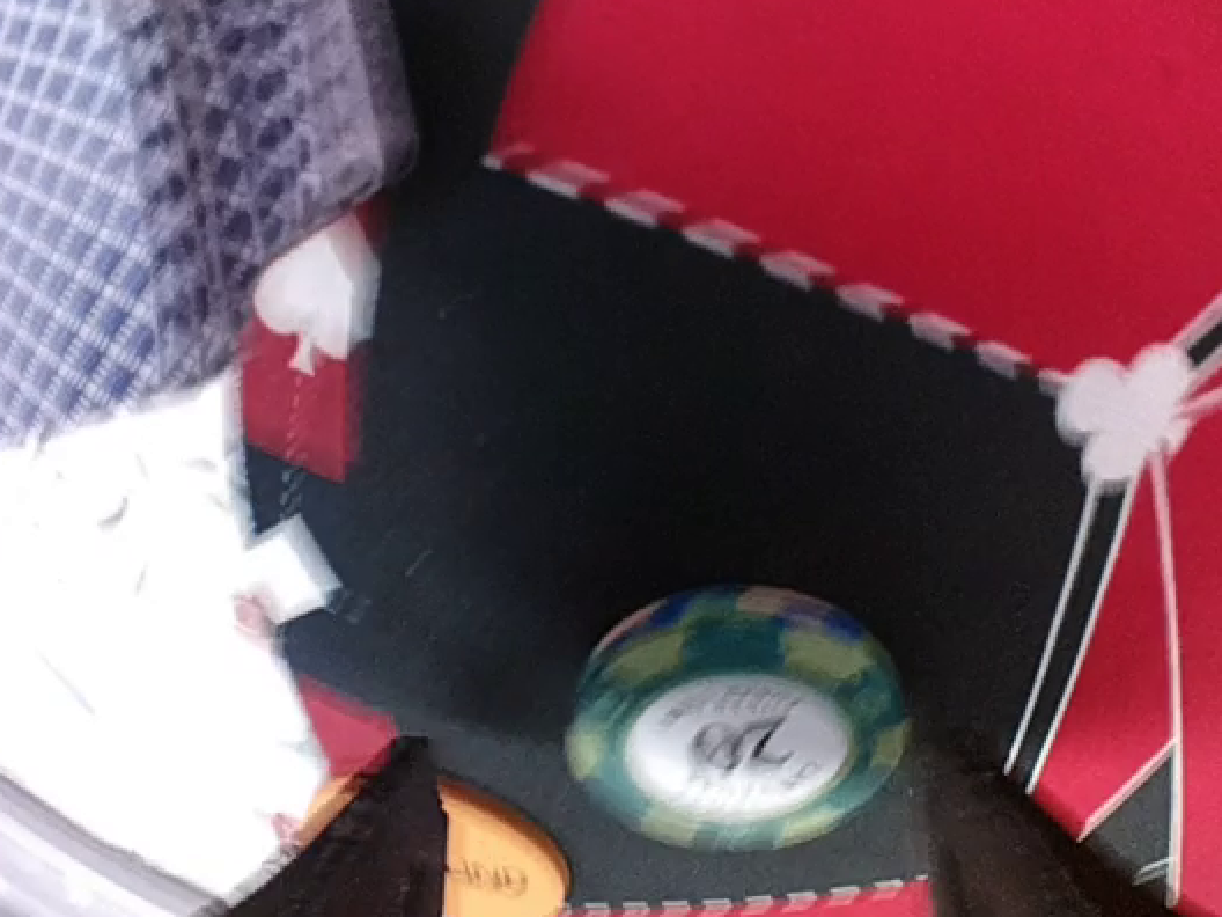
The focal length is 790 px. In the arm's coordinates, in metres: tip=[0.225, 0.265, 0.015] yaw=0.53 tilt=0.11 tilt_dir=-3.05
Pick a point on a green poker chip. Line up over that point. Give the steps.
Green poker chip: pixel (739, 723)
Going straight down, the gripper lands at: (683, 776)
Offset right in the image ≈ 0.007 m
Offset up in the image ≈ 0.016 m
Image right, in the arm's axes = (cos(yaw), sin(yaw)) = (cos(0.53), sin(0.53)) = (0.863, 0.506)
Image up, in the arm's axes = (-sin(yaw), cos(yaw)) = (-0.506, 0.863)
Move = offset right * image right + offset up * image up = 0.007 * (0.863, 0.506) + 0.016 * (-0.506, 0.863) = (-0.002, 0.017) m
Target = tip + move = (0.225, 0.265) + (-0.002, 0.017) = (0.223, 0.282) m
Length of the move = sqrt((-0.002)^2 + 0.017^2) = 0.017 m
Lined up before moving (within 0.02 m)? 0.017 < 0.02, so yes
